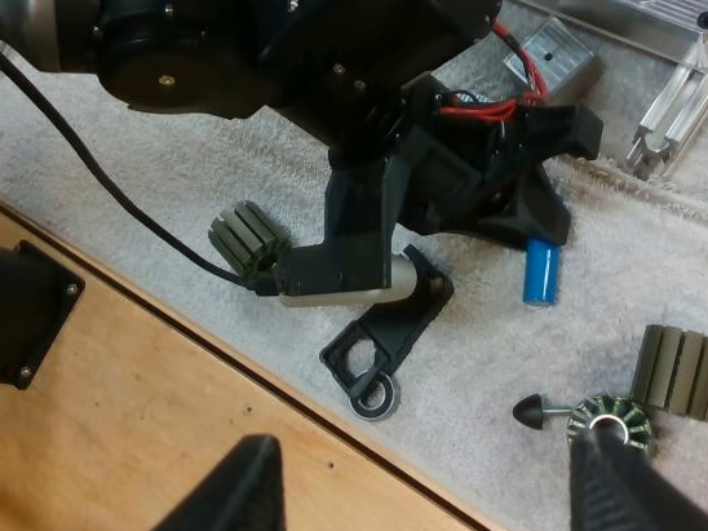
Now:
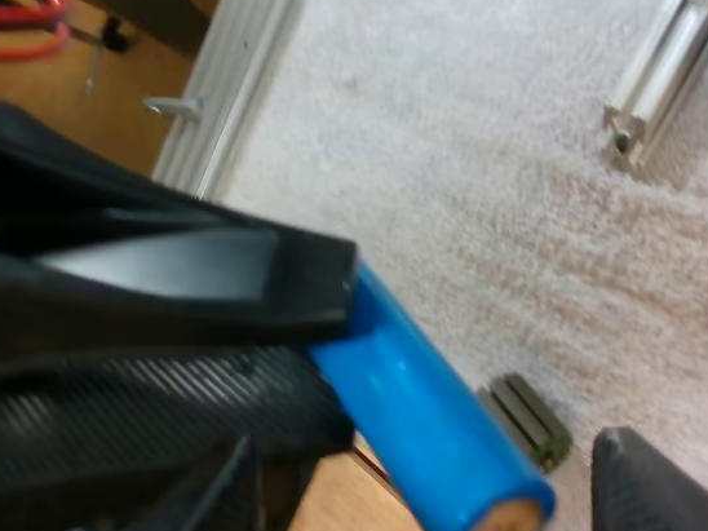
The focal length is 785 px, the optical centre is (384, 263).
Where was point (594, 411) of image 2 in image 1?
[309, 230]
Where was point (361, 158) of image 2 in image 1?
hidden
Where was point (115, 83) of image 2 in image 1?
out of view
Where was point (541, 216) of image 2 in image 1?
hidden
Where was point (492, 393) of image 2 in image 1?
[235, 212]
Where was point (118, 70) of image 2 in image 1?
out of view
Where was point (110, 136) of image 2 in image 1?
out of view
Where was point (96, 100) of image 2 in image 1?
out of view
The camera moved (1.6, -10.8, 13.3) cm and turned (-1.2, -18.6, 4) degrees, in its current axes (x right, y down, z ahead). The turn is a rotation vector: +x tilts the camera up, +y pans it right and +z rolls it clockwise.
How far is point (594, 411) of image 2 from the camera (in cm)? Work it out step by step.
Match in image 1: (309, 230)
Lens distortion: small
Corrected for the turn = (309, 230) rotated by (1.2, 18.6, -4) degrees = (564, 209)
Shift in y = 209 - 411 = -202 px
Pixels from centre = 209 - 263 = -54 px
Depth = (focal length * move down - pixels from centre * move ahead) / shift = (785 * (-10.8) - (-54) * 13.3) / (-202) = (-8478 - (-718.2)) / (-202) = -7759.8 / (-202) = 38.4 cm
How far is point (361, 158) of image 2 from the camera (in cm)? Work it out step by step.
Match in image 1: hidden, so can't triangulate
Estimated depth: about 52.8 cm
